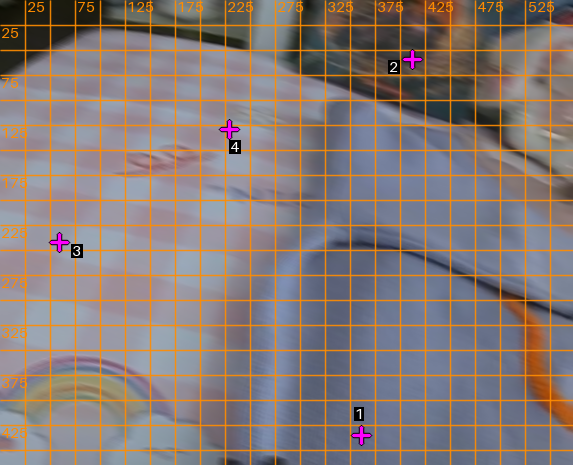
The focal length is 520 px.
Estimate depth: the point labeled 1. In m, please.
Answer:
0.166 metres
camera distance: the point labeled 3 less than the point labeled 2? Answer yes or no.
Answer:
Yes
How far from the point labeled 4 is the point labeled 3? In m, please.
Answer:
0.162 metres
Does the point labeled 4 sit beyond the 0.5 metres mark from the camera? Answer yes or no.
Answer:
No
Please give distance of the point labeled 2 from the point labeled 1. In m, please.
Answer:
0.377 metres
